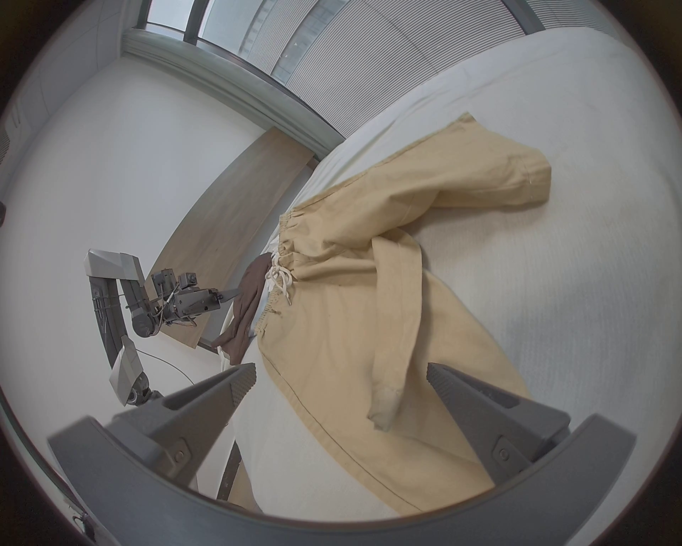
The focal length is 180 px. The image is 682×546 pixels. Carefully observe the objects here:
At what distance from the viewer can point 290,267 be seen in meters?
0.383

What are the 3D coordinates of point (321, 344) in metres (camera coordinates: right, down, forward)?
(-0.023, 0.085, 0.214)

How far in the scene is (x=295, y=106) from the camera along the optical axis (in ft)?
3.003

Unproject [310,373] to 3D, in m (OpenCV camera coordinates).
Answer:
(-0.035, 0.117, 0.201)

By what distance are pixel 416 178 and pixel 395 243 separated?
0.305 ft

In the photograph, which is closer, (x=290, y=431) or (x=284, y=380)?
(x=290, y=431)

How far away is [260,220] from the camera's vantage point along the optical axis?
3.300 ft

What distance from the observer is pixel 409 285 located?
0.140 m

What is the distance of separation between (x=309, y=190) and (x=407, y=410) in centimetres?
92.5

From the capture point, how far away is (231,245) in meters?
0.909

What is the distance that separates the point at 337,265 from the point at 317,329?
88mm

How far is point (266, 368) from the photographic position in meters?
0.285

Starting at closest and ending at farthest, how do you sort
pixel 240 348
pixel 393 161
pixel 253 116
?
pixel 393 161
pixel 240 348
pixel 253 116

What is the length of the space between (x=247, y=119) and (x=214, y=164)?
48.9 centimetres

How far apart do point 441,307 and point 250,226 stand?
1.076 metres

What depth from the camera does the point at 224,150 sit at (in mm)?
948

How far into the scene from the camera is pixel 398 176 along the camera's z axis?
0.731 feet

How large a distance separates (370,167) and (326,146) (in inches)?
41.75

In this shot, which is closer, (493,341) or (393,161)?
(493,341)

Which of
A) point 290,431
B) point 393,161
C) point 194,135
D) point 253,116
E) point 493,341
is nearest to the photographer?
point 493,341

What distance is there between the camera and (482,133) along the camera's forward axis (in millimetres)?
161

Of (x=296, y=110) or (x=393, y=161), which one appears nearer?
(x=393, y=161)

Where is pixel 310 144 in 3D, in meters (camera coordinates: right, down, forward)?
(-0.213, -0.938, 1.159)
